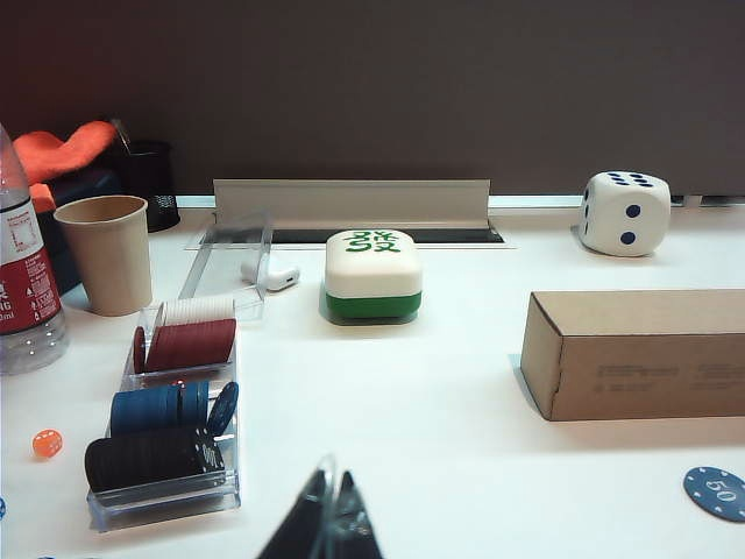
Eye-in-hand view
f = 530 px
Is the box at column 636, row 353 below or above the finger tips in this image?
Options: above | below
above
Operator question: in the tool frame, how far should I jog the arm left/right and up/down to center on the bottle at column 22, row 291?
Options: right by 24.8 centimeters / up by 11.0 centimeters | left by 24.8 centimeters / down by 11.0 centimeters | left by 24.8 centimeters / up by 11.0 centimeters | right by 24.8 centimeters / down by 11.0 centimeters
left by 24.8 centimeters / down by 11.0 centimeters
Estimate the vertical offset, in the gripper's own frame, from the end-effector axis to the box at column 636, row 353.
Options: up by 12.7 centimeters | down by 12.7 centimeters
down by 12.7 centimeters
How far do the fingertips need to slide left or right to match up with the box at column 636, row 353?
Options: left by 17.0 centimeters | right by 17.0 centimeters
right by 17.0 centimeters
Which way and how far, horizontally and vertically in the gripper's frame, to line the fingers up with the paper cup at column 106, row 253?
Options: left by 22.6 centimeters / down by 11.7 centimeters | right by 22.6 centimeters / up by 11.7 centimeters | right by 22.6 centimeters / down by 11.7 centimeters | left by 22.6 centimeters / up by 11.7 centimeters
left by 22.6 centimeters / down by 11.7 centimeters
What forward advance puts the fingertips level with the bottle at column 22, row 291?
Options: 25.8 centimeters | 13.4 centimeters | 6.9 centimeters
25.8 centimeters
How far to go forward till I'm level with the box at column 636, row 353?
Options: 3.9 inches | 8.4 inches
8.4 inches
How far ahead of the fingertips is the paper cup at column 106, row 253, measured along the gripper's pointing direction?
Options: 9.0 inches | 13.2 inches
13.2 inches
